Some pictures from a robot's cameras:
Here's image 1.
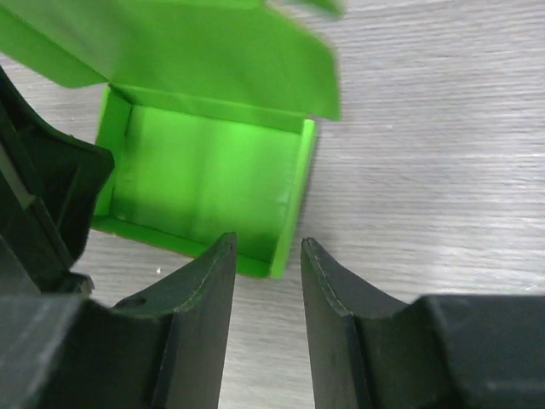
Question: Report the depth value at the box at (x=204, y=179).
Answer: 199 mm.

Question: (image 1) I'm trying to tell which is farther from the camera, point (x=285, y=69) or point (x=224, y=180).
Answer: Point (x=224, y=180).

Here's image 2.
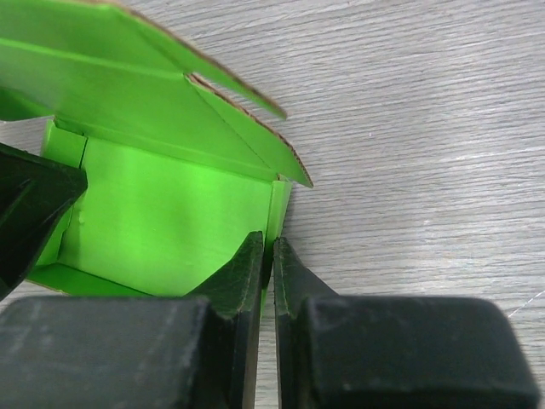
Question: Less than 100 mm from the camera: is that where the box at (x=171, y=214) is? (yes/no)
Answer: No.

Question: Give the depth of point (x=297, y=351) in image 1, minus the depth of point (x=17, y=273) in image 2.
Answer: 45 mm.

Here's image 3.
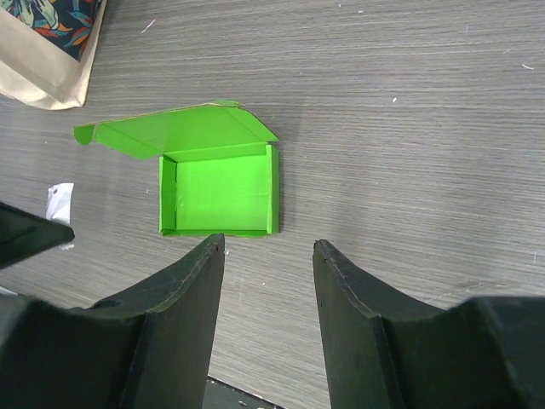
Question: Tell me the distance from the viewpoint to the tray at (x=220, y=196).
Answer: 344 mm.

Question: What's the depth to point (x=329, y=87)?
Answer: 308 mm.

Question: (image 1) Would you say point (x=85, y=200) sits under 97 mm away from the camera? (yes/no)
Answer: No.

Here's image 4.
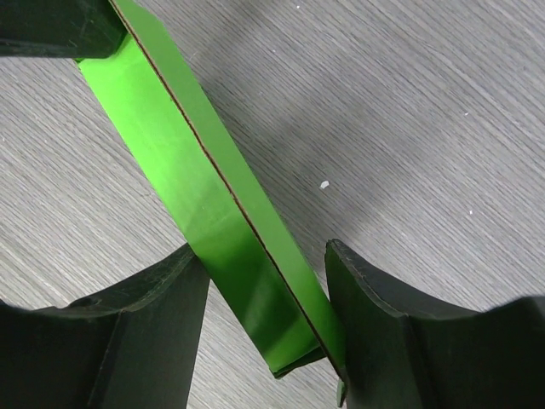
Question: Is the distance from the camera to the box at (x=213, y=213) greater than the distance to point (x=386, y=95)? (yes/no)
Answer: No.

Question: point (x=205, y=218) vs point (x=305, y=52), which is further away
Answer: Point (x=305, y=52).

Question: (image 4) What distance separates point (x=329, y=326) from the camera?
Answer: 105 mm.

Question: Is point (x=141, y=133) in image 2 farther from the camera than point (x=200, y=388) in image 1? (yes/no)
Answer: Yes.

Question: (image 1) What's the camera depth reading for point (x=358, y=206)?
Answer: 178 mm.

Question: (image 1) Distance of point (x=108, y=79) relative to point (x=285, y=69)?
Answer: 116 mm.

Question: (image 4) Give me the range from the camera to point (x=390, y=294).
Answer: 83 mm.

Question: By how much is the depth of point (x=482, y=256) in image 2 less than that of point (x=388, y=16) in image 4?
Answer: 24 mm.

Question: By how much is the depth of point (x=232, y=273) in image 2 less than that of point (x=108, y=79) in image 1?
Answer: 86 mm.

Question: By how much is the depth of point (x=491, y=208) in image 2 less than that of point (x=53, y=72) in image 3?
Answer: 245 mm.

